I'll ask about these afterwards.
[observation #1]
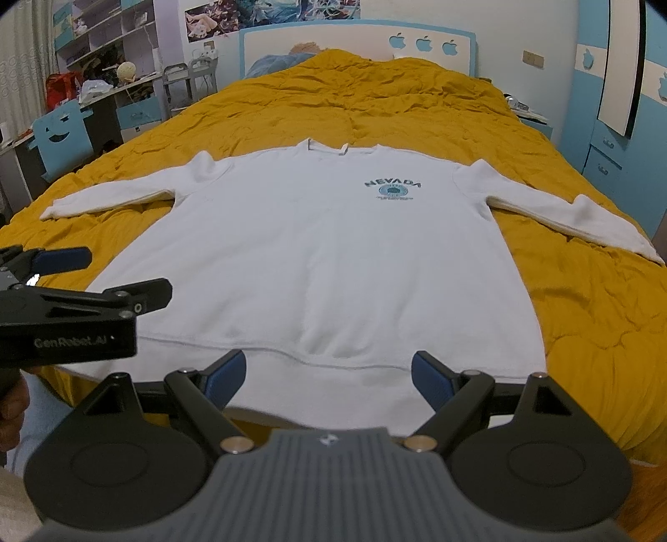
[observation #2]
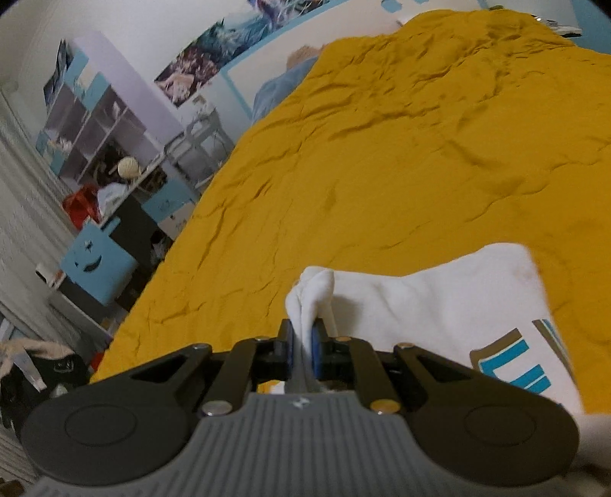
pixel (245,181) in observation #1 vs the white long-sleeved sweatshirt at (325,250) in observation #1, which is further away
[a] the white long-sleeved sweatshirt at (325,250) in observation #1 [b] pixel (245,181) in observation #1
b
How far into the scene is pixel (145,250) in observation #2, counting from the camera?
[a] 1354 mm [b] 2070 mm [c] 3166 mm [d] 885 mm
b
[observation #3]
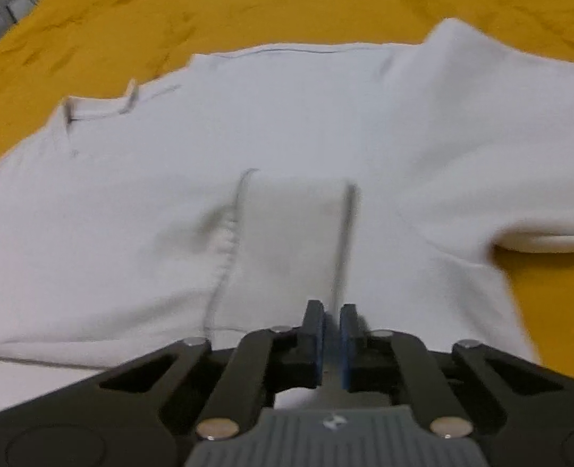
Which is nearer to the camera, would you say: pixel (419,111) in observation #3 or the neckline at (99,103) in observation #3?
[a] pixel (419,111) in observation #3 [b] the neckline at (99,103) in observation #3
a
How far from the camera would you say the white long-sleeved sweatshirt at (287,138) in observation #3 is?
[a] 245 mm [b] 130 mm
a
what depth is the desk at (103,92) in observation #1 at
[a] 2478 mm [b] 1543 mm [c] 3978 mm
b
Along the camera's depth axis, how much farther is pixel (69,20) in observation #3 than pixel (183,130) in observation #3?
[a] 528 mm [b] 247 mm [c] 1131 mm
a
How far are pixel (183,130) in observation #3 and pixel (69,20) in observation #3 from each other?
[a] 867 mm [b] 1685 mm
a
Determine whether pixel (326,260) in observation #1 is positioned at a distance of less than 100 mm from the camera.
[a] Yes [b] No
b
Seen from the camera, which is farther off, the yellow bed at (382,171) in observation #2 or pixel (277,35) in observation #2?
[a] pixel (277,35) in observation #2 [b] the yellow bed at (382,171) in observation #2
a
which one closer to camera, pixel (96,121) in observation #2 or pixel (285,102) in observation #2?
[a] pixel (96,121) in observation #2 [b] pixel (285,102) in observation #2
b
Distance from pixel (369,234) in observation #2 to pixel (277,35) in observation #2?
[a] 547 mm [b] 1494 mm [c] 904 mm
b
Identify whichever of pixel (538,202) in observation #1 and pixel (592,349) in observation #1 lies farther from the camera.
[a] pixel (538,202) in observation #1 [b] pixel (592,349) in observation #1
a
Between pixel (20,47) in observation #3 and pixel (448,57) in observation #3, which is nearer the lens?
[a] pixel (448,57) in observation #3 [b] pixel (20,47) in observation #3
a
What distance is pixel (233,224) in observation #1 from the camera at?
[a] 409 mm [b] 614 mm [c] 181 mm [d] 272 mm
a
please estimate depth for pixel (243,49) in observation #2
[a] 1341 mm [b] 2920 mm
a
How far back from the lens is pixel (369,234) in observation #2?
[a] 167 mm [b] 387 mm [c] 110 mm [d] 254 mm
b
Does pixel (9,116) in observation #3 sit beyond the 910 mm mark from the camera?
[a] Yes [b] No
b
